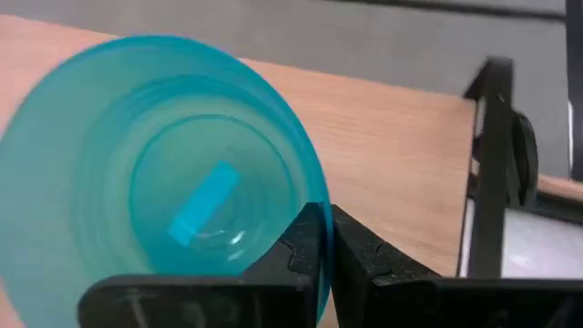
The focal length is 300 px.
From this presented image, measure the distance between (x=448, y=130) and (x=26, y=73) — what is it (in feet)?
0.825

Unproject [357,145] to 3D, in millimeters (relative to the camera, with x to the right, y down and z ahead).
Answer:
(31, -10, 140)

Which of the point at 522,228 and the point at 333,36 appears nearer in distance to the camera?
the point at 522,228

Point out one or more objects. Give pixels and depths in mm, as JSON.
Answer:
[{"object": "bowl", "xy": [173, 173], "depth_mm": 137}]

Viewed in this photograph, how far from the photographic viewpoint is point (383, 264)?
62 millimetres

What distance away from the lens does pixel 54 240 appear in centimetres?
12.1

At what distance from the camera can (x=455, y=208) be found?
125 millimetres

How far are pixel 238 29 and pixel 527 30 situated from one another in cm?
138.5

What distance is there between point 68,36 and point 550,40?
1.783 metres

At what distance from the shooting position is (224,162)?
5.30 inches

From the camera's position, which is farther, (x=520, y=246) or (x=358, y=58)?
(x=358, y=58)

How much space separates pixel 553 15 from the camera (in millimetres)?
1369

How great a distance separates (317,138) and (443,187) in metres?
0.061

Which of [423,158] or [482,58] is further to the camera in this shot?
[482,58]

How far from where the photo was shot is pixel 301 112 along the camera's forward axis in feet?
0.492

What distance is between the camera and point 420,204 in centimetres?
12.7

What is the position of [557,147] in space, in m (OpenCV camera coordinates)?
(0.994, -0.071, 1.095)

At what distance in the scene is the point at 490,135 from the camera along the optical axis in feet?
0.380
